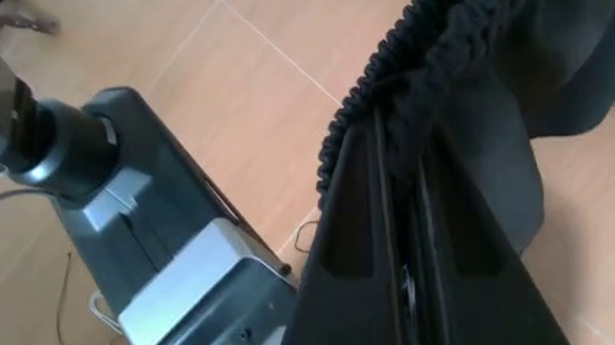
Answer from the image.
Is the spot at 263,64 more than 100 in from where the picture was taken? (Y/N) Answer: N
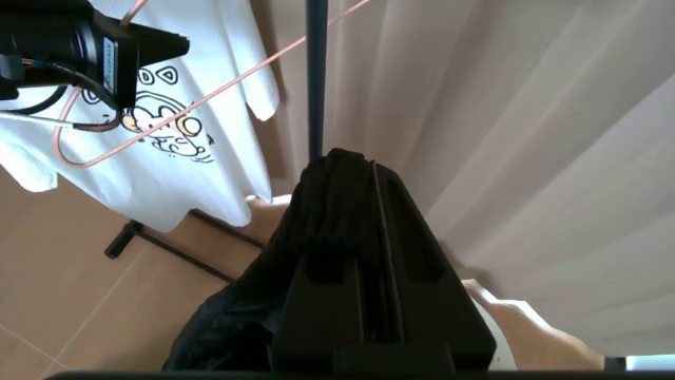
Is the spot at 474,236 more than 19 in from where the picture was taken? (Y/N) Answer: Y
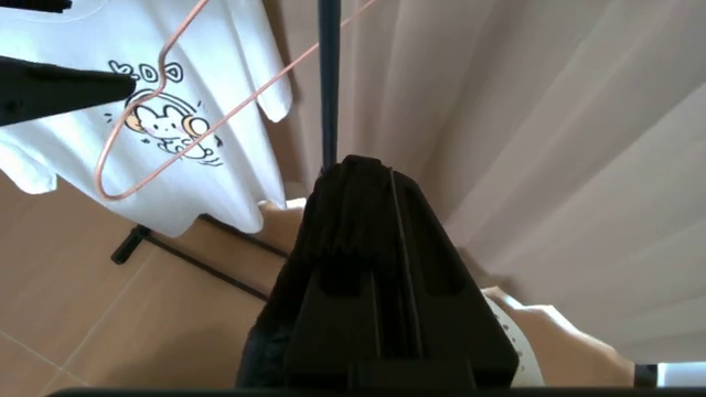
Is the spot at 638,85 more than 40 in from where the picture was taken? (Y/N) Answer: N
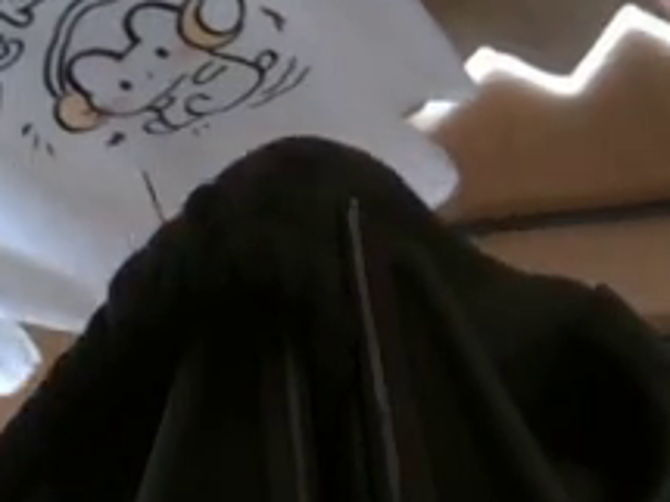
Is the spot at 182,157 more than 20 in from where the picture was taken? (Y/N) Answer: Y
